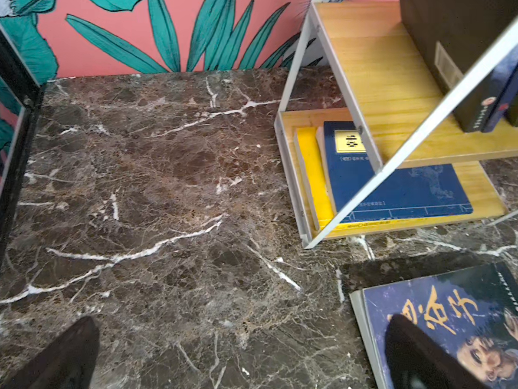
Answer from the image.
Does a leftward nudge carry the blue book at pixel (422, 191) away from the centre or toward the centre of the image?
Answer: Toward the centre
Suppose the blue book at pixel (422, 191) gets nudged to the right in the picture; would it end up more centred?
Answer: No
